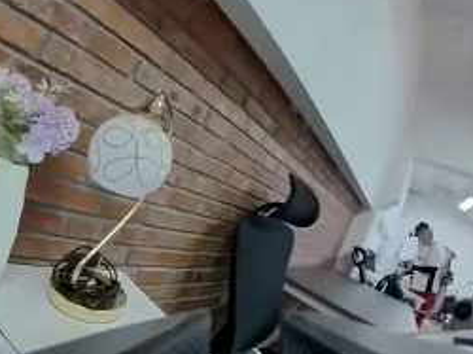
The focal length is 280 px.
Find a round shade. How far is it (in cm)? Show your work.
Pixel: (131, 146)
Edge pixels: (130, 114), (130, 197)
Size in the image = 197 − 114 = 83 px
Physical size ≈ 12.4 cm
Distance = focal length × physical size / size in the image = 280 × 12.4 / 83 = 41.8 cm
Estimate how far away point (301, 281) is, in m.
1.471
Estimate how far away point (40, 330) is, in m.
0.340
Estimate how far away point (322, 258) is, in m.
2.362
